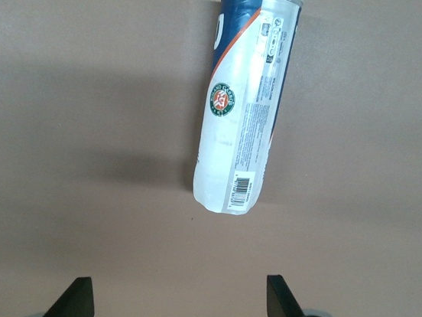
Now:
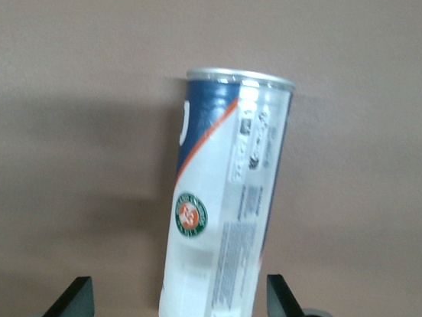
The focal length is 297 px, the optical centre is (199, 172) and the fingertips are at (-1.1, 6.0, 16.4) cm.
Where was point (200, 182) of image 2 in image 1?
[230, 73]
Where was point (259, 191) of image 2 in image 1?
[272, 80]
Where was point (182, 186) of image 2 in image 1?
[216, 79]
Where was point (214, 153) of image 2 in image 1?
[241, 50]
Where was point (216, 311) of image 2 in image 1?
[238, 170]
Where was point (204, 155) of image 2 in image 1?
[234, 52]
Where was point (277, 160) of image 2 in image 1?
[286, 59]
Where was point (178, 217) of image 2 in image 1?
[212, 103]
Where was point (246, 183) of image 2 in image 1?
[263, 73]
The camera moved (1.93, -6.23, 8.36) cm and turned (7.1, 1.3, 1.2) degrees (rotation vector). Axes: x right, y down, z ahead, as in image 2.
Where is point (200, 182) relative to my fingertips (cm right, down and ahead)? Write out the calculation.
Match in image 1: (230, 73)
Lens distortion: small
Corrected for the turn = (230, 73) rotated by (-7.1, -1.3, -1.2) degrees = (221, 112)
Parallax in y = 112 − 182 = -70 px
Pixels from centre = 112 − 172 = -60 px
Depth = (focal length × move down − pixels from centre × move ahead) ÷ parallax = (297 × (-6.23) − (-60) × 8.36) ÷ (-70) = (-1850.31 − (-501.6)) ÷ (-70) = -1348.71 ÷ (-70) = 19.3 cm
Right of the camera = (x − centre x) × depth ÷ focal length = (200 − 199) × 19.3 ÷ 297 = 0.1 cm
Down from the camera = (y − centre y) × depth ÷ focal length = (182 − 172) × 19.3 ÷ 297 = 0.6 cm
Offset = (right, down, depth) − fingertips = (0.1, 0.6, 19.3) − (-1.1, 6.0, 16.4) = (1.2, -5.4, 2.9) cm
Between the fingers? no
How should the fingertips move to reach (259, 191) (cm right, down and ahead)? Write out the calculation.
Match in image 1: (272, 80)
Lens distortion: small
Corrected for the turn = (272, 80) rotated by (-7.1, -1.3, -1.2) degrees = (261, 118)
Parallax in y = 118 − 191 = -73 px
Pixels from centre = 118 − 172 = -54 px
Depth = (focal length × move down − pixels from centre × move ahead) ÷ parallax = (297 × (-6.23) − (-54) × 8.36) ÷ (-73) = (-1850.31 − (-451.44)) ÷ (-73) = -1398.87 ÷ (-73) = 19.2 cm
Right of the camera = (x − centre x) × depth ÷ focal length = (259 − 199) × 19.2 ÷ 297 = 3.9 cm
Down from the camera = (y − centre y) × depth ÷ focal length = (191 − 172) × 19.2 ÷ 297 = 1.2 cm
Offset = (right, down, depth) − fingertips = (3.9, 1.2, 19.2) − (-1.1, 6.0, 16.4) = (5.0, -4.8, 2.8) cm
Between the fingers? no
